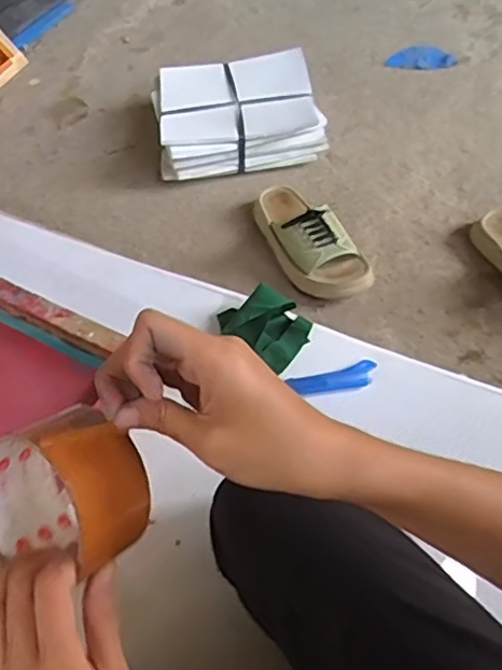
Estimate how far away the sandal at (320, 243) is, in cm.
90.6
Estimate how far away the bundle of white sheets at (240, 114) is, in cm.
110.7
